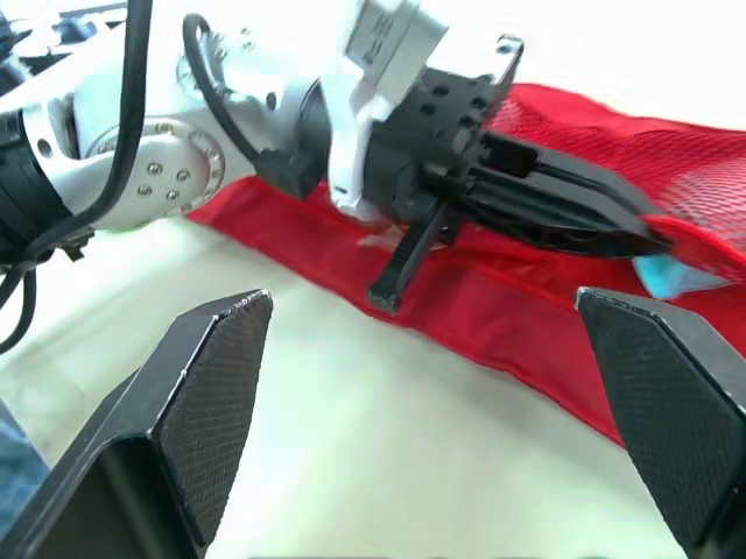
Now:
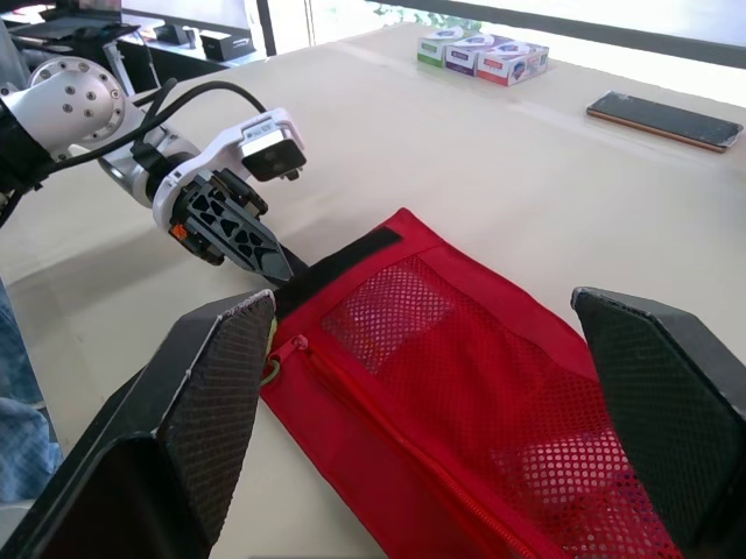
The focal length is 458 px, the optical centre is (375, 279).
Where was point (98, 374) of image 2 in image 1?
[65, 363]
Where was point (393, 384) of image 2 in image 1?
hidden
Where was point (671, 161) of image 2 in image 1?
out of view
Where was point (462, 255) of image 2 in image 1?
hidden
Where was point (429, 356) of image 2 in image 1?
hidden
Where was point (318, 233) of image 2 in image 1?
hidden
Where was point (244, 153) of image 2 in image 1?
moved
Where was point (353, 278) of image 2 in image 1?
hidden
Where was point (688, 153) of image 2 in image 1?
out of view
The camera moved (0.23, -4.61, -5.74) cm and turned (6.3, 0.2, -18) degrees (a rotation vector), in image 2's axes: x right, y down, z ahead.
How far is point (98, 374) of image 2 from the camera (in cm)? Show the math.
Match in image 1: (65, 363)
Lens distortion: small
Without the rotation = (65, 363) rotated by (-6.3, -0.2, 18) degrees = (39, 312)
Parallax in y = 312 − 374 = -62 px
Pixels from centre = 312 − 279 = 33 px
Depth = (focal length × move down − pixels from centre × move ahead) ÷ parallax = (458 × (-4.61) − 33 × (-5.74)) ÷ (-62) = (-2111.38 − (-189.42)) ÷ (-62) = -1921.96 ÷ (-62) = 31.0 cm
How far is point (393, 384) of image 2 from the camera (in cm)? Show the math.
Match in image 1: hidden, so can't triangulate
Depth by eye ≈ 27.6 cm
